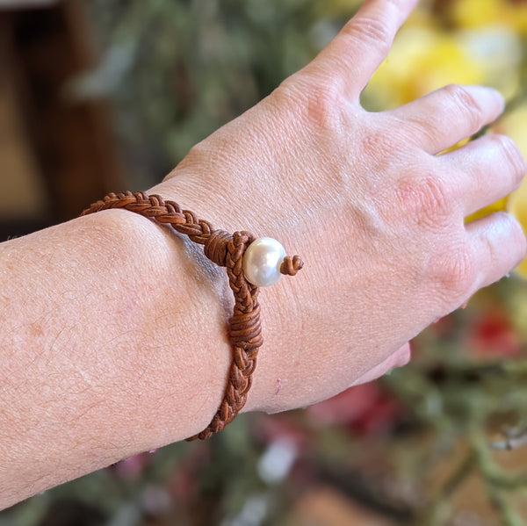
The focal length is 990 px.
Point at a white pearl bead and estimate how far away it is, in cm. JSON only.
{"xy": [263, 262], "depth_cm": 23.2}
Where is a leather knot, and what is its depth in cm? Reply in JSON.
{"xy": [218, 247], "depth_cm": 23.7}
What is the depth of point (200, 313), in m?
0.241
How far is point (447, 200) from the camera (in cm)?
26.9
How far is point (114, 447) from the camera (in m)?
0.237
